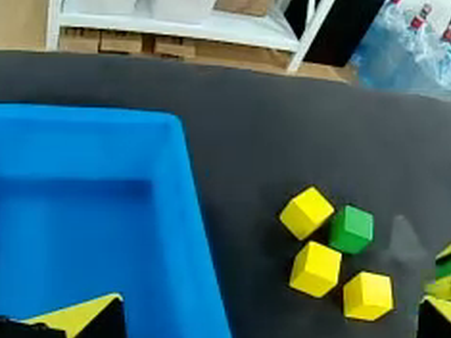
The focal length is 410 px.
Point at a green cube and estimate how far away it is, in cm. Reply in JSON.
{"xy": [352, 233], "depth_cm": 34.6}
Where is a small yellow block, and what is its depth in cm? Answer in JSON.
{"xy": [304, 214], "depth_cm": 34.2}
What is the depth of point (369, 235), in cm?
35.2
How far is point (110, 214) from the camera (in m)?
0.292
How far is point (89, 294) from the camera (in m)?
0.245
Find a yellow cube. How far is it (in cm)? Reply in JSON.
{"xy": [317, 265], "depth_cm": 30.7}
